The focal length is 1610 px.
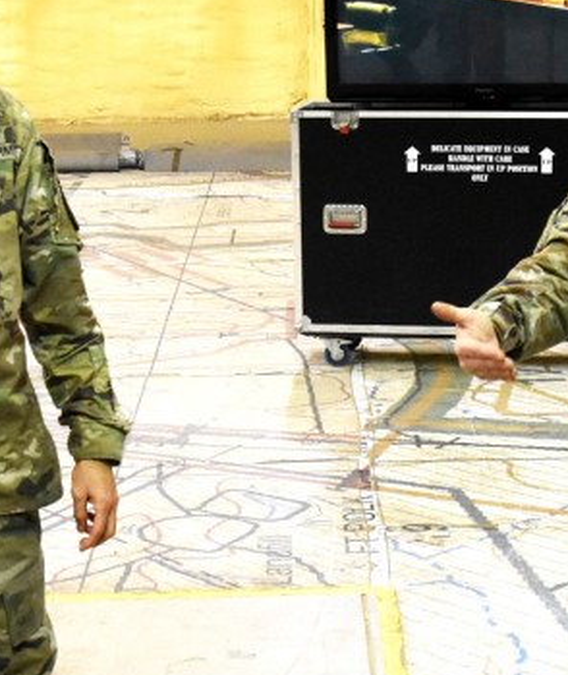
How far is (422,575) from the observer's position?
192 inches

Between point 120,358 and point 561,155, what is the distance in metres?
2.20

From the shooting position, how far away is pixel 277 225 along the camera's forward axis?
1034 centimetres

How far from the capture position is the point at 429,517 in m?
5.36

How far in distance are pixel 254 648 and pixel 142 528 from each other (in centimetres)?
111

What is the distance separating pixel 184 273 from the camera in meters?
9.03

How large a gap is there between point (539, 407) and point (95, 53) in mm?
7850

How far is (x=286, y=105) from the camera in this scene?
44.8ft

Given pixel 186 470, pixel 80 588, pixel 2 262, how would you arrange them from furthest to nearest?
1. pixel 186 470
2. pixel 80 588
3. pixel 2 262

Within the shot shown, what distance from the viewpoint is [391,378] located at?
7.04 metres

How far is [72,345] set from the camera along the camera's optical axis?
9.89 feet

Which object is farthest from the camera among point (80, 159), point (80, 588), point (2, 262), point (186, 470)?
point (80, 159)

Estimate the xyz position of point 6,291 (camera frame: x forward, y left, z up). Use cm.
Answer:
(283, 49, 8)

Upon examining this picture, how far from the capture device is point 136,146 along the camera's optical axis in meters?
13.1

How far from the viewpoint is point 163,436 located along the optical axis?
6316 mm

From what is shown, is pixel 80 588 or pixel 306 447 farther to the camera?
pixel 306 447

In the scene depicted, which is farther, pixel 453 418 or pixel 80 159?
pixel 80 159

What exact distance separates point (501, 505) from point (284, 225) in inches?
201

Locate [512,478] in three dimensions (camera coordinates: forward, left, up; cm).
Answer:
(571, -82, -50)

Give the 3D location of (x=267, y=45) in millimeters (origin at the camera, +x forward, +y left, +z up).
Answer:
(13454, 137, 2439)

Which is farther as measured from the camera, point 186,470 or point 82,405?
point 186,470

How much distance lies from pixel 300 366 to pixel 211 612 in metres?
2.79

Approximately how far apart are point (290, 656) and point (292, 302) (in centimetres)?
422
